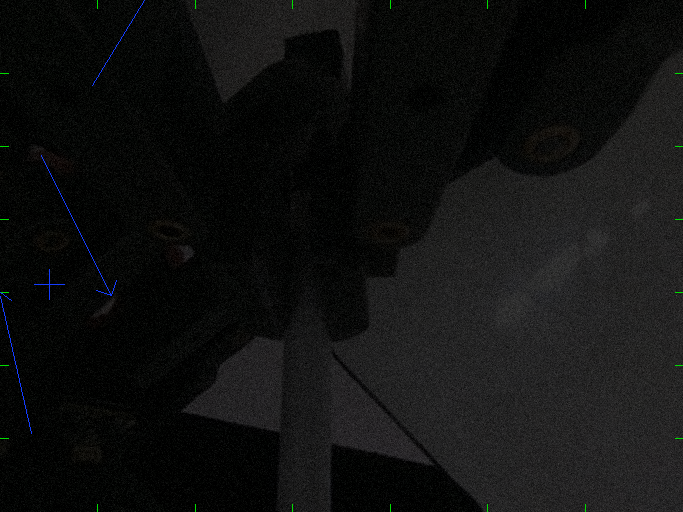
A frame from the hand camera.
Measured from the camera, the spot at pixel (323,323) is 11.1 centimeters away.
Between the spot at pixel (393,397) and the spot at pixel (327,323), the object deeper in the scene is the spot at pixel (393,397).
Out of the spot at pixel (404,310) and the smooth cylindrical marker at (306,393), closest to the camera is the smooth cylindrical marker at (306,393).
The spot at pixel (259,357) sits 37.7 centimeters from the camera.
